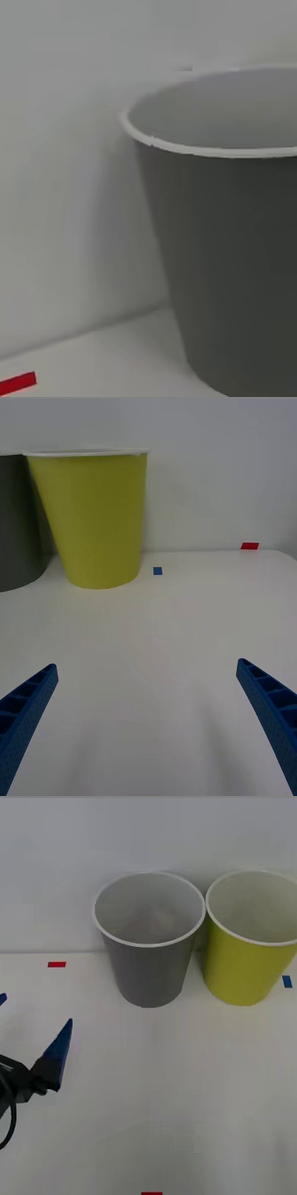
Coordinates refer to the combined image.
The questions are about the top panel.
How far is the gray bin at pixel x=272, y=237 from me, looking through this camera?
Looking through the camera, the gray bin at pixel x=272, y=237 is about 12.3 inches away.

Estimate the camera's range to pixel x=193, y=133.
Pixel x=193, y=133 lies at roughly 17.5 inches from the camera.

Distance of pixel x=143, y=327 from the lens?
The camera sees pixel x=143, y=327 at a depth of 19.9 inches.

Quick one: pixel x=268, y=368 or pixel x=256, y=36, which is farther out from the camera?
Between pixel x=256, y=36 and pixel x=268, y=368, the greater distance from the camera belongs to pixel x=256, y=36.

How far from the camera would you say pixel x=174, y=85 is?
Looking through the camera, pixel x=174, y=85 is about 17.1 inches away.

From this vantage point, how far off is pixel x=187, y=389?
Measured from the camera, pixel x=187, y=389 is 16.5 inches away.

